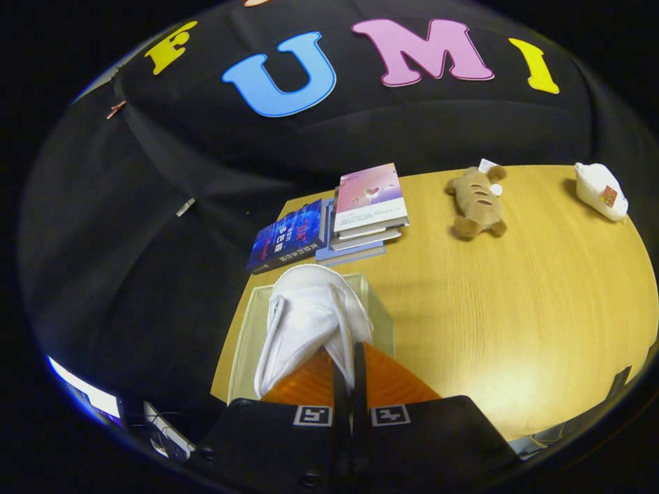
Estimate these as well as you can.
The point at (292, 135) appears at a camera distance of 64.6 cm.
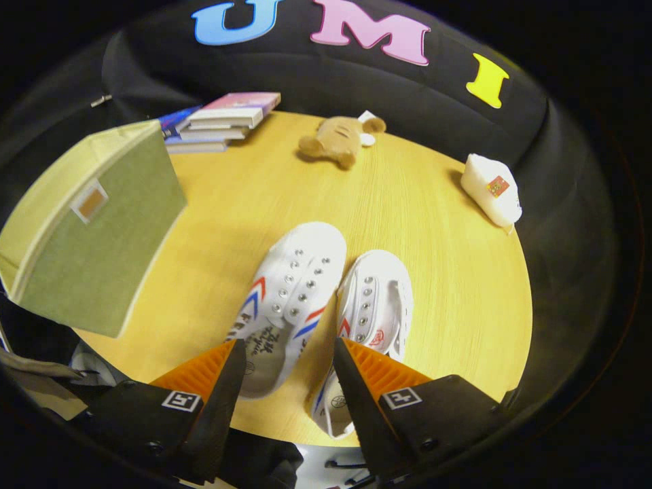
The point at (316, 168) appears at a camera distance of 40.5 cm.
